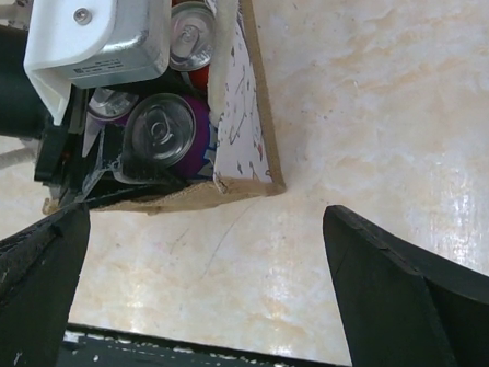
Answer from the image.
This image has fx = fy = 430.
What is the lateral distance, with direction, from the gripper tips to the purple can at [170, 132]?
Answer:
2.8 cm to the left to line up with the purple can at [170, 132].
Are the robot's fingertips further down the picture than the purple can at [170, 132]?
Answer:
Yes.
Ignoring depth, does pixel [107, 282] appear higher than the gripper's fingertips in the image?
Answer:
No.
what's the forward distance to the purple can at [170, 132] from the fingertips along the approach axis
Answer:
Close to 11.7 cm.
